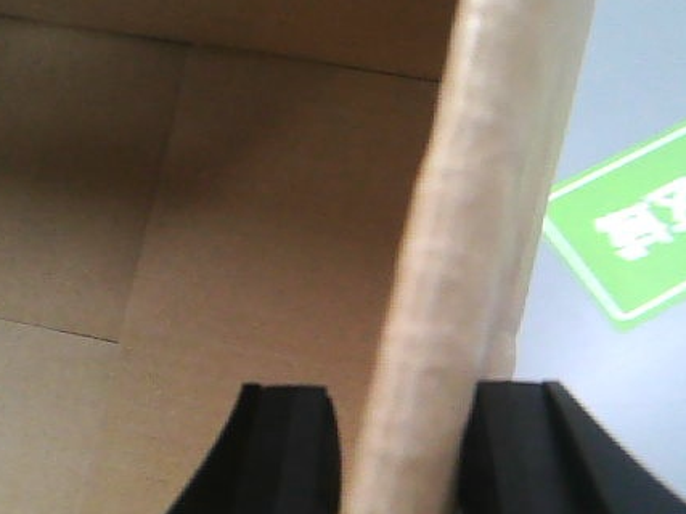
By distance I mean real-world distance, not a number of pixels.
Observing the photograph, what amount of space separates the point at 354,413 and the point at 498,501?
22.9 centimetres

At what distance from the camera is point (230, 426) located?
4.19 inches

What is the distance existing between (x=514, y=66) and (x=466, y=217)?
20mm

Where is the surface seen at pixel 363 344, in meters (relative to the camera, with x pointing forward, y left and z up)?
(0.319, -0.008, -0.035)

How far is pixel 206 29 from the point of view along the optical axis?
0.334 m

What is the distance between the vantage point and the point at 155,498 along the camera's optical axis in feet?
1.037

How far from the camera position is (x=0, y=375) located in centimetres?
34.6

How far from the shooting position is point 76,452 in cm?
33.2

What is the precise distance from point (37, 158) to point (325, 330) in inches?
6.17

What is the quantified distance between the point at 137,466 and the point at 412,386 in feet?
0.847

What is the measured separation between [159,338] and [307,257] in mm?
70

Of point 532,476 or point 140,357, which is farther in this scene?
point 140,357

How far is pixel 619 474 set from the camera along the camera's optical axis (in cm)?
8.6

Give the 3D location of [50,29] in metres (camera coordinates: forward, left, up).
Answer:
(0.372, 0.134, 0.105)

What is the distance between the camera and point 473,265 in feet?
0.297

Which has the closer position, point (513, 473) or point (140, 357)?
point (513, 473)

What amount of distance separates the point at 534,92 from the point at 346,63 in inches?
9.55

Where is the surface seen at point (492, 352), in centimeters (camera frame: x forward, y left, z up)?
(11.5, -2.2, -1.4)

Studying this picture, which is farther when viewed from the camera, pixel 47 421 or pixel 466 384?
pixel 47 421

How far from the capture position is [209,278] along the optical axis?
13.34 inches

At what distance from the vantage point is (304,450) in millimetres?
98
